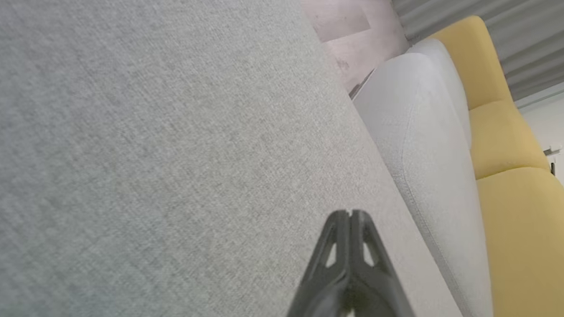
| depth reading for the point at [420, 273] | 332 millimetres |
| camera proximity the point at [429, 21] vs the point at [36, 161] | the point at [36, 161] |
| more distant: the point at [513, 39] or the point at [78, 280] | the point at [513, 39] |
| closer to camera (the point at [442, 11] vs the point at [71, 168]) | the point at [71, 168] |
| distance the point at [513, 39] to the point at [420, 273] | 3524 millimetres |
